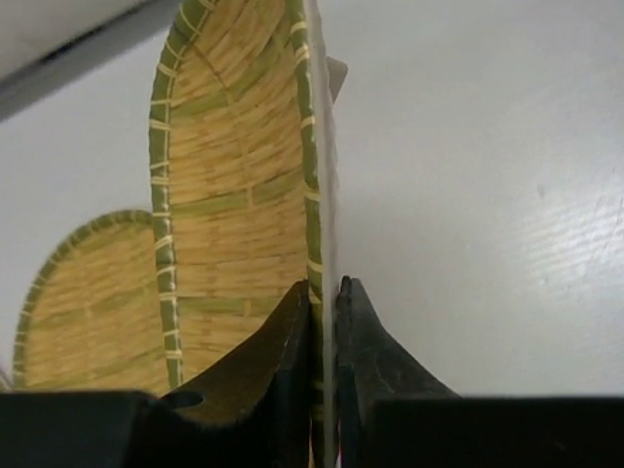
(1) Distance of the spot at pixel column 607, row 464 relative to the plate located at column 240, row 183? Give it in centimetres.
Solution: It comes to 18.5 centimetres.
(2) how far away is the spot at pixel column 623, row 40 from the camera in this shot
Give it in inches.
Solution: Somewhere near 11.2 inches.
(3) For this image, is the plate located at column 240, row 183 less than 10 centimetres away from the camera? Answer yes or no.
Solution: No.
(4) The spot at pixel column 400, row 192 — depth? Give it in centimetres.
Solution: Close to 32.3 centimetres.
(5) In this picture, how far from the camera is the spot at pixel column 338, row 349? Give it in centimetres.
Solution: Around 9.8 centimetres.
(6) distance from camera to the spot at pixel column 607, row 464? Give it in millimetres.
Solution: About 30 millimetres.
